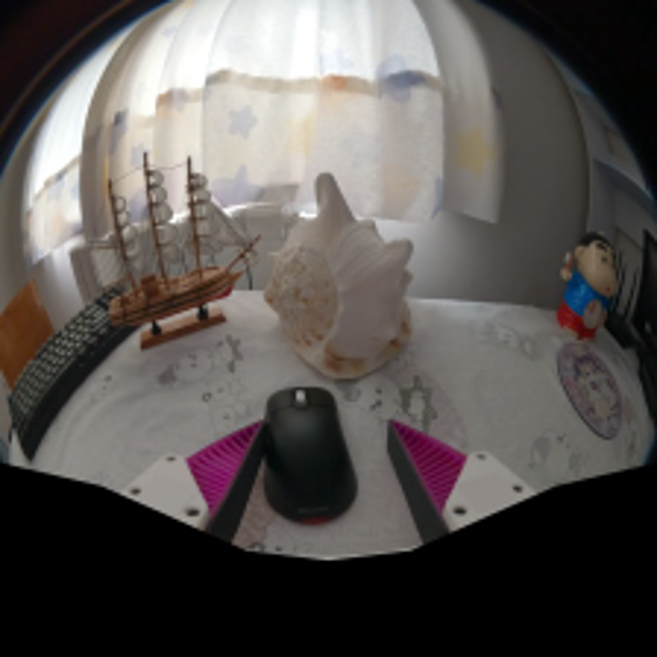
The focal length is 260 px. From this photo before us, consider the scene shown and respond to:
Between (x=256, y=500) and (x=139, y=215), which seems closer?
(x=256, y=500)

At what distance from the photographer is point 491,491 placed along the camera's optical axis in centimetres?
6.4

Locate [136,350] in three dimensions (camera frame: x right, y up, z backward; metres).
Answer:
(-0.261, -0.031, -0.274)

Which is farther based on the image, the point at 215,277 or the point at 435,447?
the point at 215,277

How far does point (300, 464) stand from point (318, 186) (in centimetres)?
25.2

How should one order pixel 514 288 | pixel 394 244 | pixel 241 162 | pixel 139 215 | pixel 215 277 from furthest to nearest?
pixel 514 288
pixel 139 215
pixel 241 162
pixel 215 277
pixel 394 244

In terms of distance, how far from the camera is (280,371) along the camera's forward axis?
0.883 feet

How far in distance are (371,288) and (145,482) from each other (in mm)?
222

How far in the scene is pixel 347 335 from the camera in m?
0.252

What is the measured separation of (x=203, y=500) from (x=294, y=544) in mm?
112

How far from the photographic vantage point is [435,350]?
0.304m

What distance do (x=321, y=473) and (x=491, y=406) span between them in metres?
0.204

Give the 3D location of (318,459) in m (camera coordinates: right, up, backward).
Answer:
(-0.006, -0.078, -0.138)

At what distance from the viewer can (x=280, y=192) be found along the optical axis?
1.728 feet

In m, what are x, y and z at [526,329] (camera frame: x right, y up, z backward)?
(0.341, -0.004, -0.345)

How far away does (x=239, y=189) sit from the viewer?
48.0 centimetres

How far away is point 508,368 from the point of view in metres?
0.275

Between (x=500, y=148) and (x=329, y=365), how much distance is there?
1.843 feet

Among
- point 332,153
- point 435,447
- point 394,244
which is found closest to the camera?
point 435,447

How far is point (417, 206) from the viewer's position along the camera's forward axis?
41.0 cm

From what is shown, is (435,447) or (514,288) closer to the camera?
(435,447)

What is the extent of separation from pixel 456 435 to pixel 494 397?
0.256 ft

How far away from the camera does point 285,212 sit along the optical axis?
0.508 meters
